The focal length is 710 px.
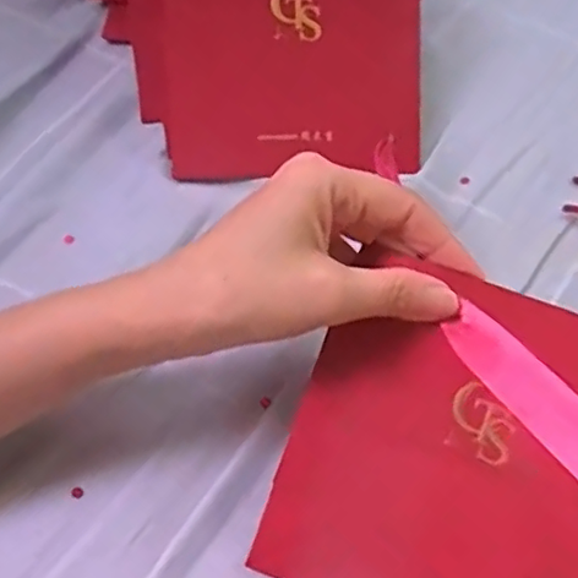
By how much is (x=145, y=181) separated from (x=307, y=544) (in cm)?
21.0

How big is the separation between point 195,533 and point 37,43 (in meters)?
0.31

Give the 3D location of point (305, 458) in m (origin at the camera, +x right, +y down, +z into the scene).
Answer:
(0.006, 0.068, 0.282)

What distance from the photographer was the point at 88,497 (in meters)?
0.30

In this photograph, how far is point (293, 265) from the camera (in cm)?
24.9

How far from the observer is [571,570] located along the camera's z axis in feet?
0.91

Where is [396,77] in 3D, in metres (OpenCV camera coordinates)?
(0.059, -0.117, 0.398)

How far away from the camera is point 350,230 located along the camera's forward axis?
11.13 inches

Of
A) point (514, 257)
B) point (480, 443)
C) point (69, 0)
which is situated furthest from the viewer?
point (69, 0)

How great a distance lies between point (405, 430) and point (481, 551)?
5.7cm

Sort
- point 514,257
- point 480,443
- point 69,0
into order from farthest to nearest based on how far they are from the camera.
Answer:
point 69,0 → point 514,257 → point 480,443

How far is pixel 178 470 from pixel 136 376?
0.05m

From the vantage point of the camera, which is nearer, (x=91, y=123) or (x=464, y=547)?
(x=464, y=547)

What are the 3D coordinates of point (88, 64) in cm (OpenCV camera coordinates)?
(-12.5, -13.9, 43.4)

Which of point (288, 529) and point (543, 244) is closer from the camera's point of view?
point (288, 529)

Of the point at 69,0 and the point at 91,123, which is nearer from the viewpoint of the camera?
the point at 91,123

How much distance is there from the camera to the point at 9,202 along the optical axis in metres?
0.37

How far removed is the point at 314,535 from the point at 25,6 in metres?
0.37

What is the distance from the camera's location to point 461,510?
0.926ft

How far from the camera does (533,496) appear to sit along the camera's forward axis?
28.0 centimetres

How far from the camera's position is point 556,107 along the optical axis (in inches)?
17.49

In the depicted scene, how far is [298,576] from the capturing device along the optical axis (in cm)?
28.3

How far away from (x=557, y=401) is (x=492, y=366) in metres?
0.03
